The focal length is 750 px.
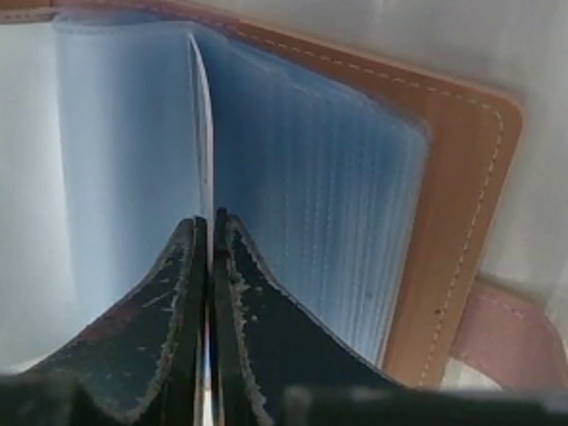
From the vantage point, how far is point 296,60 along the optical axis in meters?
0.15

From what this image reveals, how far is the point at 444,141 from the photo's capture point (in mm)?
146

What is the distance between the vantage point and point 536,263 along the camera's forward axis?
15.3 centimetres

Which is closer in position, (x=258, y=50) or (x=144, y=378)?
(x=144, y=378)

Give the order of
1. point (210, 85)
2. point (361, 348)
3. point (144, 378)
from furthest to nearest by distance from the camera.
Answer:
1. point (361, 348)
2. point (210, 85)
3. point (144, 378)

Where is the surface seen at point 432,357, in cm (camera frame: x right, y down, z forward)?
(3.3, 3.2, 17.4)

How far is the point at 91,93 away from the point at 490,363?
4.11 inches

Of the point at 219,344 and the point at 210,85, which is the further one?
the point at 210,85

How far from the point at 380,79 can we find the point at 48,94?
0.235ft

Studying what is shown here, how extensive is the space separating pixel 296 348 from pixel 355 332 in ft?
0.31

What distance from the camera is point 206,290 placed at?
0.357 ft

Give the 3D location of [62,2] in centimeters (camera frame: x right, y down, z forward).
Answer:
(-4.9, -4.7, 16.1)

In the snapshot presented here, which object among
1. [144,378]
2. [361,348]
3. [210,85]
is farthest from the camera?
[361,348]

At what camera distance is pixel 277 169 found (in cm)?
16.1

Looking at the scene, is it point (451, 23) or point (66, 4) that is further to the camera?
point (66, 4)

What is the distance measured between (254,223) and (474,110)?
5.7 centimetres

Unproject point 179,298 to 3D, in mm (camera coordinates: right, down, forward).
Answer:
(-14, 11, 100)

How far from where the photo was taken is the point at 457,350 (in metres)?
0.17

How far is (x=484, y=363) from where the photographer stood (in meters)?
0.17

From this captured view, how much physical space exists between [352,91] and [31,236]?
0.272 ft

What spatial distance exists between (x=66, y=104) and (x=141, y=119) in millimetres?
17

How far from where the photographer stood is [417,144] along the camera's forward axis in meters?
0.15

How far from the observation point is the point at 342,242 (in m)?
0.17
